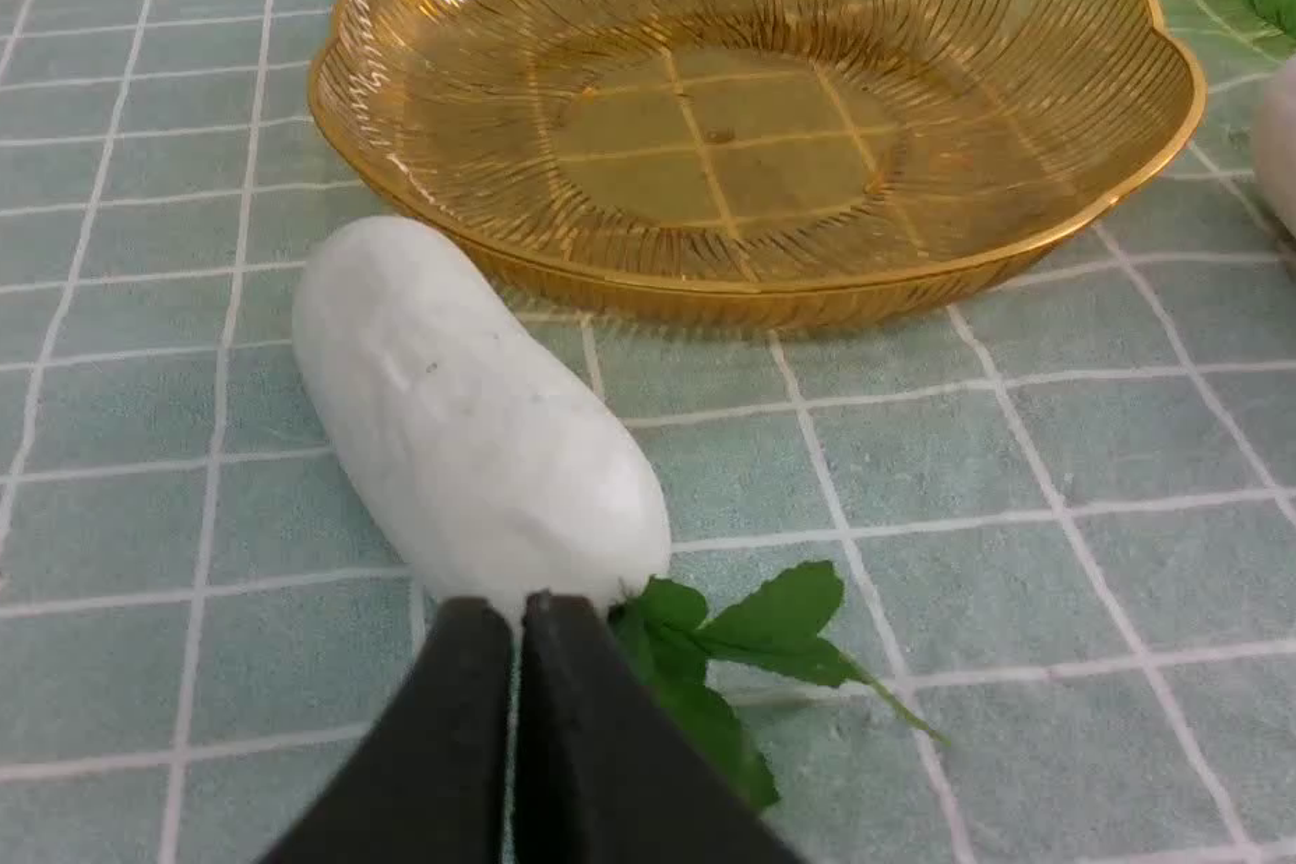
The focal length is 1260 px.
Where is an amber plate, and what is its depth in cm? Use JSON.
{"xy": [775, 303], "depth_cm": 29.2}
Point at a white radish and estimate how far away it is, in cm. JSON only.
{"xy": [468, 418], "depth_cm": 23.7}
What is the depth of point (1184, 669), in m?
0.245
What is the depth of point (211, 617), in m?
0.269
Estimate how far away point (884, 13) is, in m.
0.428
